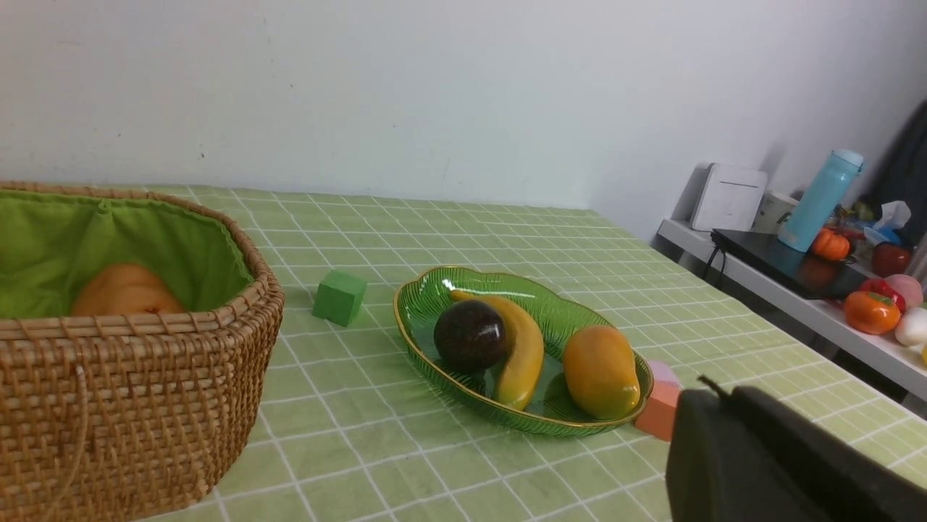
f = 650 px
If a loop walks image rows from top to bottom, which of the green block near x=339, y=296 or the banana does it hit last?
A. the green block
B. the banana
B.
If the banana slid into the green block near x=339, y=296, which way would the green block near x=339, y=296 get knocked from the camera's view, left or right?
A. right
B. left
B.
In a y-up frame laid over the photo, is the y component of the offset vector from the banana toward the green block near x=339, y=296 positive or negative?
A. positive
B. negative
A.
For someone facing the camera, would it be right to tell them the green block near x=339, y=296 is on their left compared to the banana?
A. yes
B. no
B.
